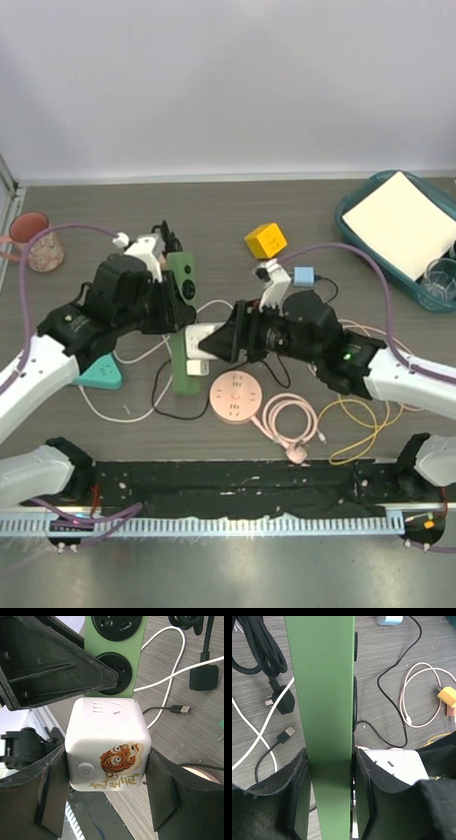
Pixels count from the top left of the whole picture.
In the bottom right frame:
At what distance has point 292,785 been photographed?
0.076 meters

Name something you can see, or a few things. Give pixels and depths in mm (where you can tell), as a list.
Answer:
- strip [324, 686]: 97 mm
- black cable [256, 644]

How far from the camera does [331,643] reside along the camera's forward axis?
84 mm

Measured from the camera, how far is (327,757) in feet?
0.392

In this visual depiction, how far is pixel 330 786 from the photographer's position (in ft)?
0.429

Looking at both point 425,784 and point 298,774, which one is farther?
point 298,774

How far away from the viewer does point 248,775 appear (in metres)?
0.271

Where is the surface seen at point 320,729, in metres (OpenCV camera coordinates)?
(-0.014, 0.001, 0.111)

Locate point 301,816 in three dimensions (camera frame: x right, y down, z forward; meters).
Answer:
(-0.022, 0.046, 0.093)

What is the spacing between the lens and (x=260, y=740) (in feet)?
0.910

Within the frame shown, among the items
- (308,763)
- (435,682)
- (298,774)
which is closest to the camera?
(298,774)

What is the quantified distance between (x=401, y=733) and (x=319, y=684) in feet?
1.132

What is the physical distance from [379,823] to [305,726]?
2.64 inches

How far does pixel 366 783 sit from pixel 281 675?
258 millimetres

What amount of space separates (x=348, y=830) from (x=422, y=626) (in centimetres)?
45.5

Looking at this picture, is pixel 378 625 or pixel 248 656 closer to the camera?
pixel 248 656

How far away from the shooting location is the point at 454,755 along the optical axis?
187 millimetres

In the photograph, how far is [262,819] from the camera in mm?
49
